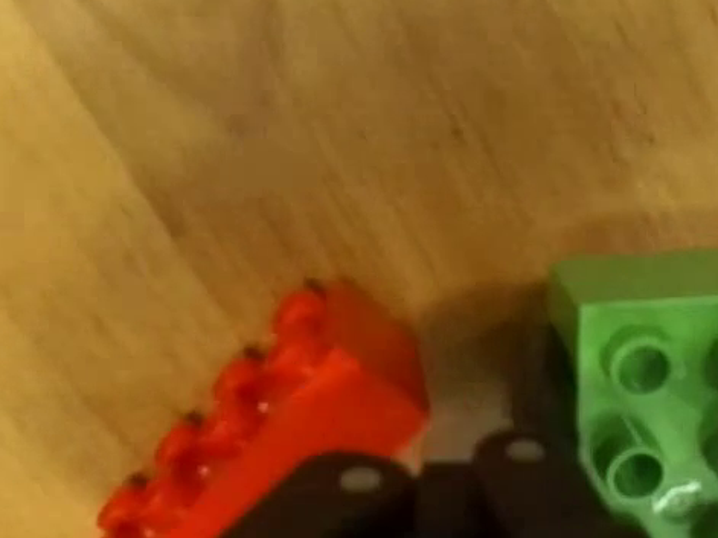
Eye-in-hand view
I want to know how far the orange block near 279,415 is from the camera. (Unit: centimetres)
It's roughly 16.2 centimetres from the lens.
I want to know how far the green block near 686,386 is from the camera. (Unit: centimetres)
It's roughly 15.2 centimetres from the lens.
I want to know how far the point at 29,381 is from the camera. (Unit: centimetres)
It's roughly 19.8 centimetres from the lens.
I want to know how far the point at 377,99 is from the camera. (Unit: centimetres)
It's roughly 18.2 centimetres from the lens.
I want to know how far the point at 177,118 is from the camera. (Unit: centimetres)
It's roughly 18.2 centimetres from the lens.
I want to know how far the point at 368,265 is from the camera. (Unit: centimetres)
It's roughly 19.2 centimetres from the lens.
